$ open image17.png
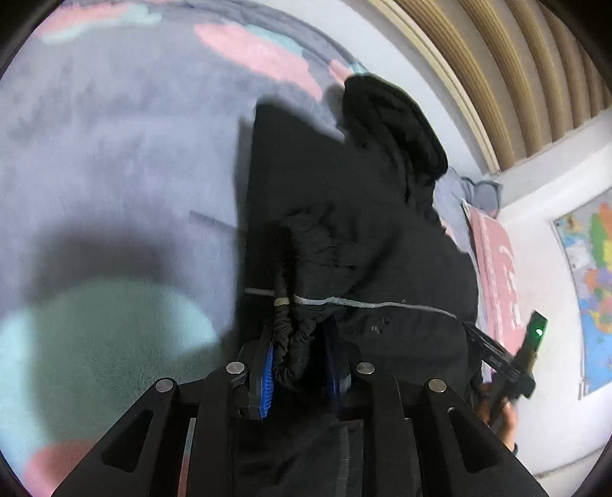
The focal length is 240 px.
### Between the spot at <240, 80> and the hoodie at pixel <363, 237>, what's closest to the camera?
Looks like the hoodie at pixel <363, 237>.

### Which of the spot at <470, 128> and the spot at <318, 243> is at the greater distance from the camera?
The spot at <470, 128> lies farther out.

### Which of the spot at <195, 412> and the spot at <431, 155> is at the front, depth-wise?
The spot at <195, 412> is in front.

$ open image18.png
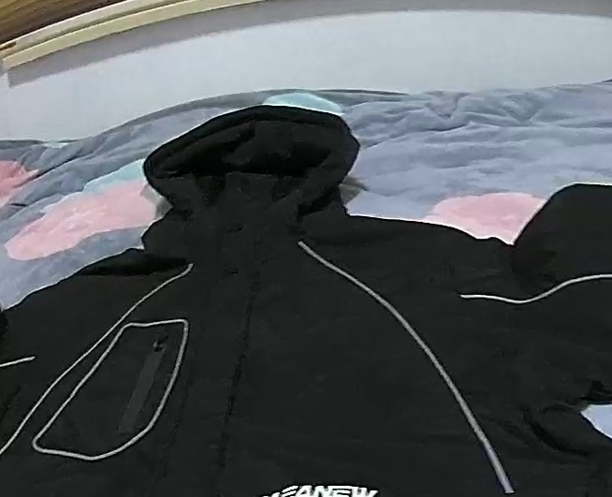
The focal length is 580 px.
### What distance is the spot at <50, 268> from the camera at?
Close to 723 millimetres.

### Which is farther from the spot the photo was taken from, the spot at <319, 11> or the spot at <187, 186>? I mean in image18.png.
That's the spot at <319, 11>.

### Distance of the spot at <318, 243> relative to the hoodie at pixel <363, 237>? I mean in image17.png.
Looks like 43 millimetres.

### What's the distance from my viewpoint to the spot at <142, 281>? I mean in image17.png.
96 millimetres, roughly.

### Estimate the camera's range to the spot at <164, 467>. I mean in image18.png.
373 millimetres.

